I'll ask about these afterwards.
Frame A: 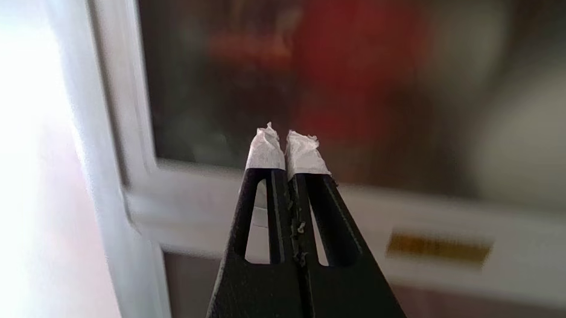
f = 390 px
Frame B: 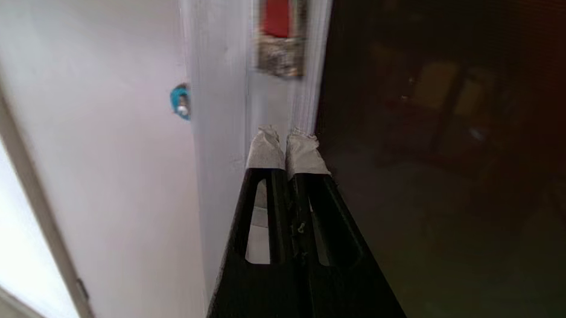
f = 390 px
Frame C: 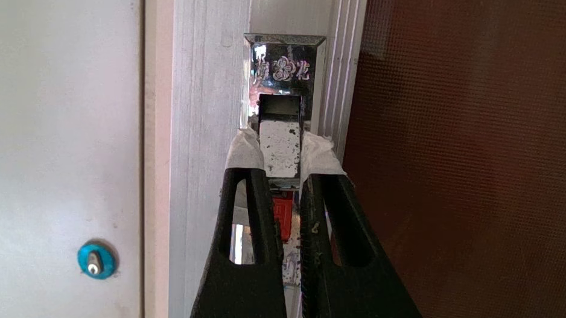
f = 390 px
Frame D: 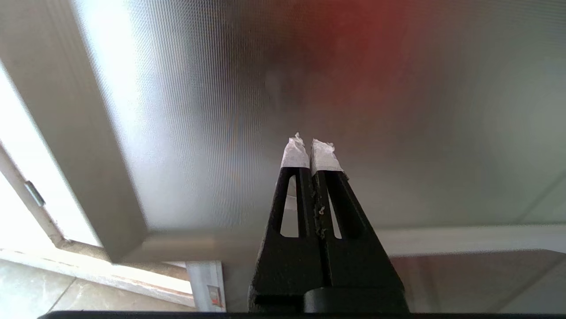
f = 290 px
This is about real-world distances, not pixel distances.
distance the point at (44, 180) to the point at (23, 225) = 277 mm.
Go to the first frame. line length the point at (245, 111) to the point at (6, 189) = 613 mm.
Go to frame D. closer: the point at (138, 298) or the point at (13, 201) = The point at (13, 201).
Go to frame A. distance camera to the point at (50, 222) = 721 mm.
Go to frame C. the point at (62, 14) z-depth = 349 mm.
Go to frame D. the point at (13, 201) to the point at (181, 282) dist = 574 mm.
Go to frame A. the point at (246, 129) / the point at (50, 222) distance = 596 mm.
